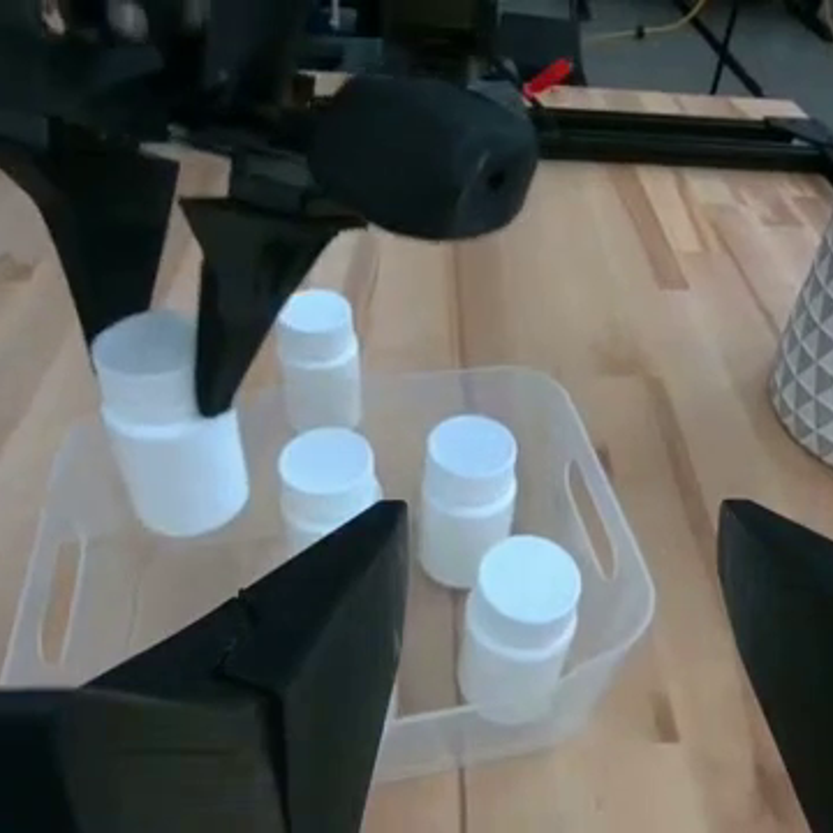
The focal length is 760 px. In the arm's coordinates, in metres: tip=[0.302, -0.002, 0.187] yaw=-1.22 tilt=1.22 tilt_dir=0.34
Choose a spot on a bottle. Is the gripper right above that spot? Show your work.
Bottle: at (521, 616)
Spot straight below the gripper: below the picture
Error right in the picture ~ -0.001 m
Error up in the picture ~ 0.072 m
Picture right, in the arm's axes = (cos(yaw), sin(yaw)) = (cos(-1.22), sin(-1.22)) = (0.344, -0.939)
Picture up, in the arm's axes = (-sin(yaw), cos(yaw)) = (0.939, 0.344)
Move = error right * picture right + error up * picture up = -0.001 * (0.344, -0.939) + 0.072 * (0.939, 0.344) = (0.067, 0.026) m
New position = tip + move = (0.302, -0.002) + (0.067, 0.026) = (0.369, 0.024) m
Distance to move = sqrt(0.067**2 + 0.026**2) = 0.072 m
Lined up (within 0.02 m)? 0.072 >= 0.02, so no
